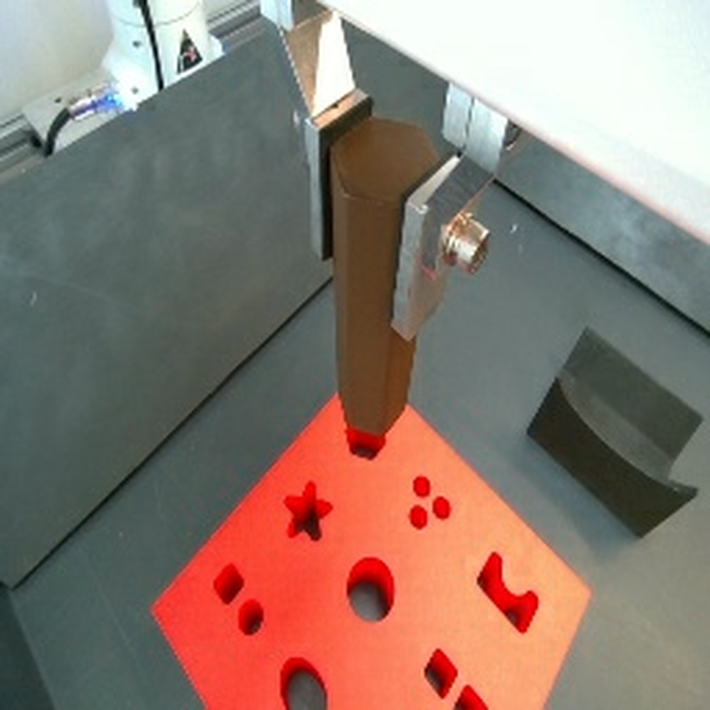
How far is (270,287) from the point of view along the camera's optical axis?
47.2cm

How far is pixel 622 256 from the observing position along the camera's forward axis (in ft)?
1.74

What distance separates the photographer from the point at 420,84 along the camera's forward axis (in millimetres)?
564

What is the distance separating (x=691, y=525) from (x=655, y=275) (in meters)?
0.23

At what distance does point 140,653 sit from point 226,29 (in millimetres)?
761

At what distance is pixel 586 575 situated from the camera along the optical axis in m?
0.38

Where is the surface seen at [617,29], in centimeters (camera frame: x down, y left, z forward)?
(-3.5, -3.8, 6.1)

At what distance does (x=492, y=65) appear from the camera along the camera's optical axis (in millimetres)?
74

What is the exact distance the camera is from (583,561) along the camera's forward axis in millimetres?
380

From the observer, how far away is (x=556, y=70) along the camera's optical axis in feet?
0.22

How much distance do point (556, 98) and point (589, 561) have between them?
39.7 centimetres

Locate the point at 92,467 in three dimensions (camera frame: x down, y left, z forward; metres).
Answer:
(0.072, 0.224, 0.380)

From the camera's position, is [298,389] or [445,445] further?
[298,389]

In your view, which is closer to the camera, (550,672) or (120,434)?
(550,672)

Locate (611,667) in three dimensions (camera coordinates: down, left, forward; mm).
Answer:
(185, -212, 344)

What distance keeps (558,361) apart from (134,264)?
440 mm

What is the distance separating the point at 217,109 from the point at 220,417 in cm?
22.9

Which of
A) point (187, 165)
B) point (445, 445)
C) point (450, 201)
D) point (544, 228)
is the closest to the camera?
point (450, 201)

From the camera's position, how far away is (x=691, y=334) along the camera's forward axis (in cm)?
49.8

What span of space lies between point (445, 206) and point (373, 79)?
466 millimetres

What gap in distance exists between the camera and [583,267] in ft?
1.78

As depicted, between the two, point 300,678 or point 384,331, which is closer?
point 384,331

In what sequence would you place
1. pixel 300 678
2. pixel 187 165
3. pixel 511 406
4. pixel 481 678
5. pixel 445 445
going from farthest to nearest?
pixel 511 406
pixel 187 165
pixel 445 445
pixel 300 678
pixel 481 678
